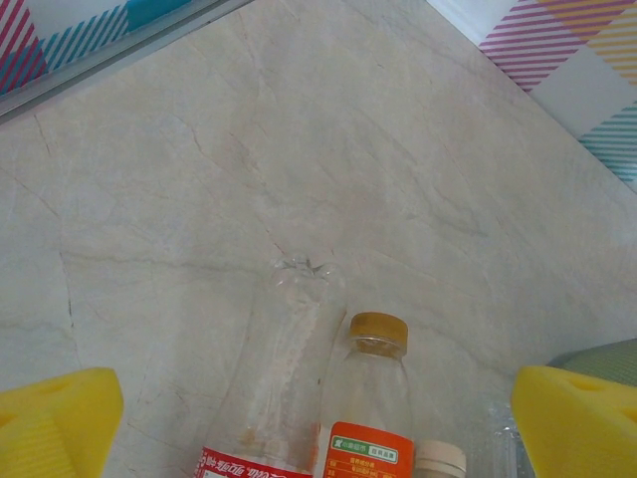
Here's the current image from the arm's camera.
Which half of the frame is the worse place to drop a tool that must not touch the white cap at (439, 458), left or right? right
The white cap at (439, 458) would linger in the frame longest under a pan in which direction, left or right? right
